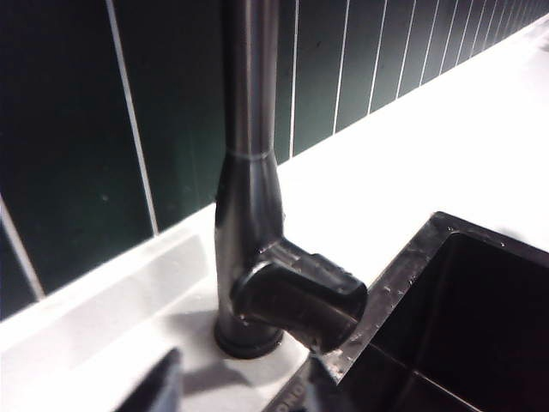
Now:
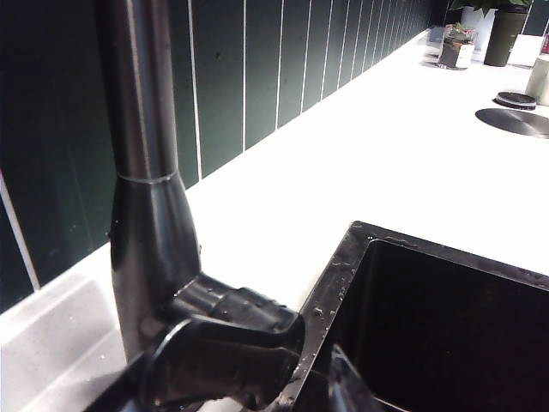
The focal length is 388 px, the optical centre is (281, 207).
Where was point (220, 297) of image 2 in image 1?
[297, 258]
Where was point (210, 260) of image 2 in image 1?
[293, 232]
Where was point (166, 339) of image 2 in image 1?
[253, 272]
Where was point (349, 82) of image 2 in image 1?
[453, 68]
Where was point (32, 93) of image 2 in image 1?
[166, 79]
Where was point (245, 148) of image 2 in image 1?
[336, 131]
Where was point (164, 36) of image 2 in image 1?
[272, 40]
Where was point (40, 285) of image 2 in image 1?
[159, 232]
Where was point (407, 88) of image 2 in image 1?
[522, 77]
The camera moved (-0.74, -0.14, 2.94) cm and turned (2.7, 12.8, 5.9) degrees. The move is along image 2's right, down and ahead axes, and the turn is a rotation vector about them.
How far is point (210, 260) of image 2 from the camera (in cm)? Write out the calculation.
Same point in image 1: (293, 232)
Lens distortion: small
With the camera's turn undone = (293, 232) rotated by (-2.7, -12.8, -5.9) degrees = (209, 254)
Parallax in y = 254 - 260 = -6 px, too small to triangulate
Depth by eye ≈ 33.7 cm
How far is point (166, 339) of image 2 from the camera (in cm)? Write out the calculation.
Same point in image 1: (253, 272)
Lens distortion: small
With the camera's turn undone = (253, 272) rotated by (-2.7, -12.8, -5.9) degrees = (171, 301)
Parallax in y = 301 - 339 = -38 px
Pixels from centre = 301 - 207 = 94 px
Depth = (focal length * move down - pixels from centre * move ahead) / parallax = (388 * (-0.14) - 94 * 2.94) / (-38) = (-54.32 - 276.36) / (-38) = -330.68 / (-38) = 8.7 cm
